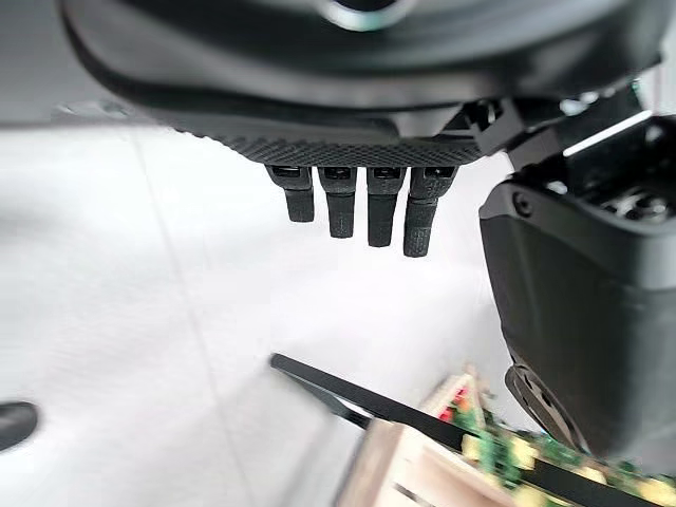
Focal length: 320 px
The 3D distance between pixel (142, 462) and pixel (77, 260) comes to 345 millimetres.
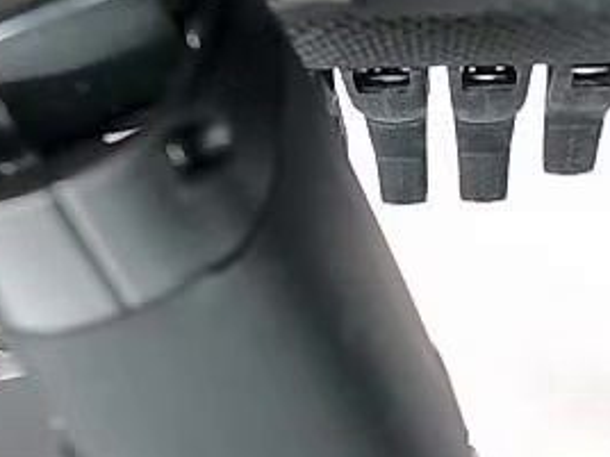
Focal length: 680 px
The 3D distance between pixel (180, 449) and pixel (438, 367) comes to 27 millimetres.
